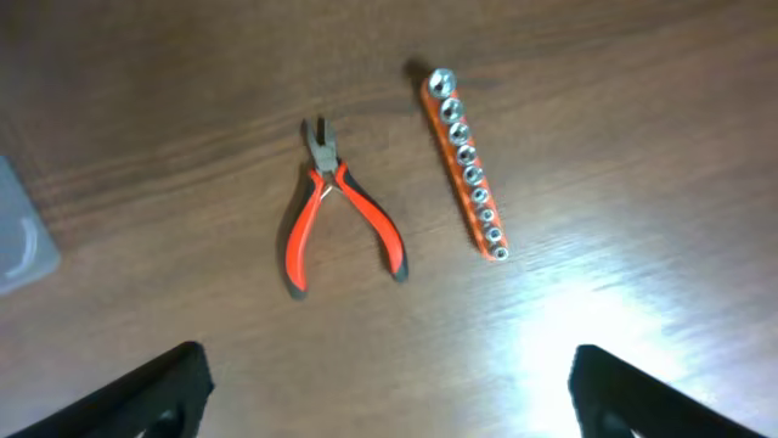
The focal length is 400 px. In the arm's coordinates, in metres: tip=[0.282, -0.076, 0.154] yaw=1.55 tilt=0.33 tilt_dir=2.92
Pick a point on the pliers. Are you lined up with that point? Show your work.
Pliers: pixel (331, 166)
Going straight down, the gripper lands at: (369, 245)
Gap right in the image ~ -0.024 m
Gap up in the image ~ 0.051 m
Image right, in the arm's axes = (cos(yaw), sin(yaw)) = (cos(1.55), sin(1.55)) = (0.021, 1.000)
Image up, in the arm's axes = (-sin(yaw), cos(yaw)) = (-1.000, 0.021)
Move = gap right * image right + gap up * image up = -0.024 * (0.021, 1.000) + 0.051 * (-1.000, 0.021) = (-0.052, -0.023) m
Target = tip + move = (0.282, -0.076) + (-0.052, -0.023) = (0.230, -0.099) m
Distance to move = sqrt((-0.052)**2 + (-0.023)**2) = 0.057 m
Lined up (within 0.02 m)? 0.057 >= 0.02, so no
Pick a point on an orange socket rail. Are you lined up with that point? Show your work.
Orange socket rail: pixel (492, 248)
Going straight down, the gripper lands at: (369, 245)
Gap right in the image ~ 0.077 m
Gap up in the image ~ 0.001 m
Image right, in the arm's axes = (cos(yaw), sin(yaw)) = (cos(1.55), sin(1.55)) = (0.021, 1.000)
Image up, in the arm's axes = (-sin(yaw), cos(yaw)) = (-1.000, 0.021)
Move = gap right * image right + gap up * image up = 0.077 * (0.021, 1.000) + 0.001 * (-1.000, 0.021) = (0.001, 0.077) m
Target = tip + move = (0.282, -0.076) + (0.001, 0.077) = (0.283, 0.001) m
Distance to move = sqrt(0.001**2 + 0.077**2) = 0.077 m
Lined up (within 0.02 m)? 0.077 >= 0.02, so no
